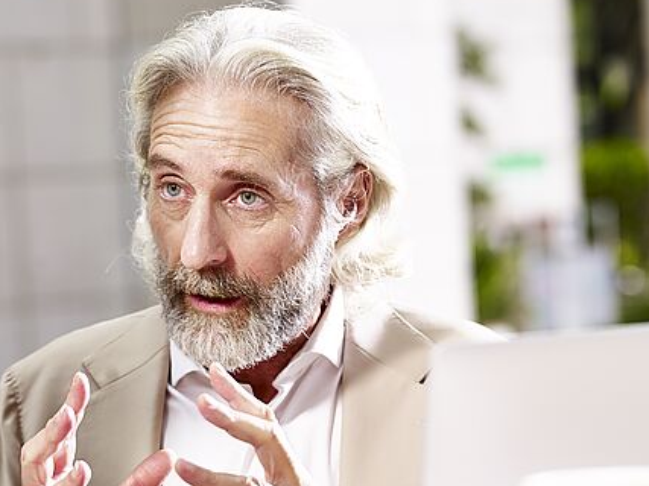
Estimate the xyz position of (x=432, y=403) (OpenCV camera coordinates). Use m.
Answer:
(0.08, 0.11, 1.29)

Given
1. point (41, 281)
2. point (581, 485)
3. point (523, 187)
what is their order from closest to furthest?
point (581, 485)
point (41, 281)
point (523, 187)

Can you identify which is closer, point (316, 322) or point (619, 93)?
point (316, 322)

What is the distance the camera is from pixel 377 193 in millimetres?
2413

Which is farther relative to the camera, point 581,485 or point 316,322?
point 316,322

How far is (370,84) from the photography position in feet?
7.72

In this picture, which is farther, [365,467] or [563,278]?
[563,278]

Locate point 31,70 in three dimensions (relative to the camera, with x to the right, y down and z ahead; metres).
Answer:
(-1.56, -0.92, 9.63)

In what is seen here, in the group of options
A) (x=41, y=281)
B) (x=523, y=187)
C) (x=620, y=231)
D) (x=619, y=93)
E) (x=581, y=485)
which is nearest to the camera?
(x=581, y=485)

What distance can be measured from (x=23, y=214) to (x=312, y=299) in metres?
7.56

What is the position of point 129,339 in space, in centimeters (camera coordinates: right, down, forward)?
(-24, 12, 228)

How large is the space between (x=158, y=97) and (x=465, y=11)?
9.43 meters

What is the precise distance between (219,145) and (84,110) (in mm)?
7513

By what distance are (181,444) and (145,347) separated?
0.42 ft

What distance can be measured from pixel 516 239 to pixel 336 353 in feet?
29.7

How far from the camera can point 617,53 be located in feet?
61.6

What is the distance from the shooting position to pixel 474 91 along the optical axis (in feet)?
38.0

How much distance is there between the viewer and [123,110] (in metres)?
2.43

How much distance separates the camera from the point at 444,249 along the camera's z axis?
797cm

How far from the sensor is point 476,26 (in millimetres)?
11636

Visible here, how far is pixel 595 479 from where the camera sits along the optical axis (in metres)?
1.15

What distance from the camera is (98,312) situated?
9736 mm

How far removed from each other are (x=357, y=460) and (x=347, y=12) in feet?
18.5
